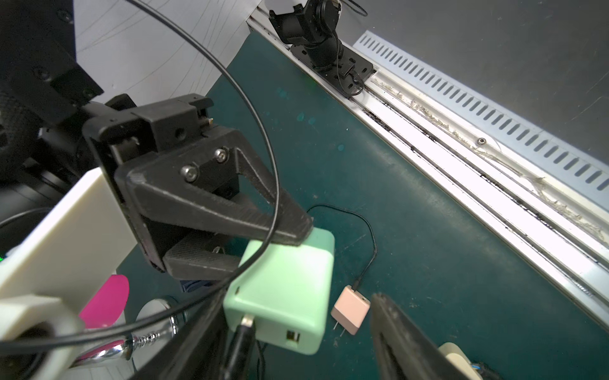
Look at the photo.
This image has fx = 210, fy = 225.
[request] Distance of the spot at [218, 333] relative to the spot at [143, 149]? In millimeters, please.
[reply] 89 mm.
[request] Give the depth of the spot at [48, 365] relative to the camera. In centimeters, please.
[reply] 7.8 cm.
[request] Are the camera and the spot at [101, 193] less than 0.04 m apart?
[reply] No.
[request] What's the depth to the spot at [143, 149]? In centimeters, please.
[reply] 10.8 cm.
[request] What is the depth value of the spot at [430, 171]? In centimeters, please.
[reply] 31.7 cm.
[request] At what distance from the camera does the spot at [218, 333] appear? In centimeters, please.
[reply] 7.8 cm.
